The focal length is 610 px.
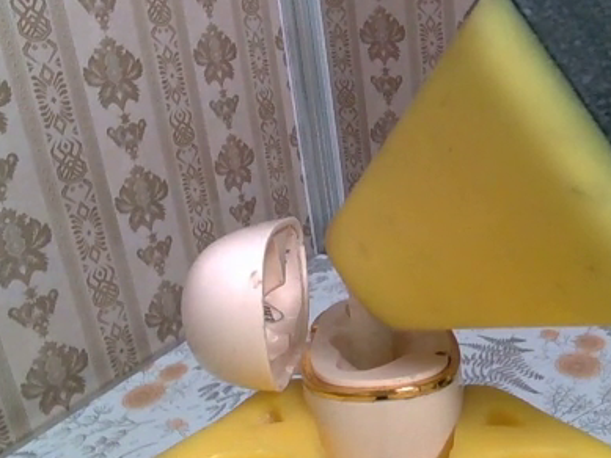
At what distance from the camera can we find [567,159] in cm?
5.0

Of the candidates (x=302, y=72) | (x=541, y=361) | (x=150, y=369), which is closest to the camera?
(x=541, y=361)

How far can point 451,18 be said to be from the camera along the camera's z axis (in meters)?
0.704

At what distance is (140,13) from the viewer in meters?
0.657

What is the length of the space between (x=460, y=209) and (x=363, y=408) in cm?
2.9

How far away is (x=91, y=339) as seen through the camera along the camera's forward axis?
0.660 metres

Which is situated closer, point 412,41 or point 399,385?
point 399,385

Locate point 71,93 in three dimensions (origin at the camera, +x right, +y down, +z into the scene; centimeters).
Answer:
(-22.4, -13.2, 61.2)

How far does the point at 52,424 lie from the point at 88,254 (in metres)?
0.164

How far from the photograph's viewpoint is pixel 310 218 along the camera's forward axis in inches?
36.16

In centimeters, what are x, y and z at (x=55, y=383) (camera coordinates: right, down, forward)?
(-24.2, 15.0, 63.5)

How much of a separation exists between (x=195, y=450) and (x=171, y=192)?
26.11 inches

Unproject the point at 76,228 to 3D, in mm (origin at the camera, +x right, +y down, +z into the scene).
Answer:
(-224, -2, 633)

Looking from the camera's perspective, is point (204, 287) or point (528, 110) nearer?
point (528, 110)

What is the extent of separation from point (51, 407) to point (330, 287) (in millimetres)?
327

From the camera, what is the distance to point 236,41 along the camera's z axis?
2.508 ft

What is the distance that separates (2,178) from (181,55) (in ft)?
0.780

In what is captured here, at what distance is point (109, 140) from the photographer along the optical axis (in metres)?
0.649

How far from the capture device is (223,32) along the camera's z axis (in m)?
0.747

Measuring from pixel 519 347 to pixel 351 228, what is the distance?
564 millimetres

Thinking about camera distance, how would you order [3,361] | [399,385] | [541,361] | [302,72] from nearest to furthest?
[399,385]
[541,361]
[3,361]
[302,72]

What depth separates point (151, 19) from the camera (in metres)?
0.668

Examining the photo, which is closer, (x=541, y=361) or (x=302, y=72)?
(x=541, y=361)
